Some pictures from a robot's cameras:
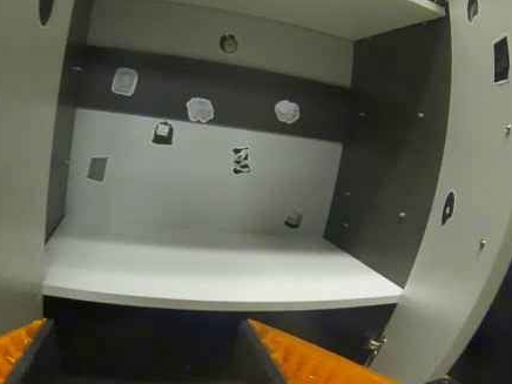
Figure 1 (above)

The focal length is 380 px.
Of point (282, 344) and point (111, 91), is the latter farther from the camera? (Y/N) Y
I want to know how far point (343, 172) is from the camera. 666 mm
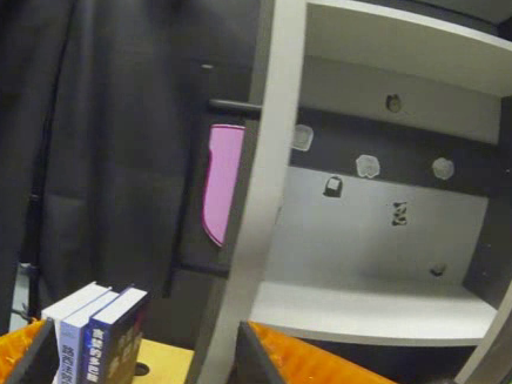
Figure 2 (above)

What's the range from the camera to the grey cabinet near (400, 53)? 547 mm
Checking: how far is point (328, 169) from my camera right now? 669 mm
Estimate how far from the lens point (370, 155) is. 662 mm
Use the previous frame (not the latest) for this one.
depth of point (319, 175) 675 mm
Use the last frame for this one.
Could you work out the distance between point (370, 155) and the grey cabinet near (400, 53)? 211 mm
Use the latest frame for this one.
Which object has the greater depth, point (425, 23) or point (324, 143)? Point (324, 143)
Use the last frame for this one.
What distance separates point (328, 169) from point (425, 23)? 337 mm
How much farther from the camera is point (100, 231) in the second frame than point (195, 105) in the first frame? 164 mm
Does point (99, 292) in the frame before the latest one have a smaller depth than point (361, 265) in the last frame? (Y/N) Y
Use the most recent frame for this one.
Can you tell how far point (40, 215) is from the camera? 670 mm
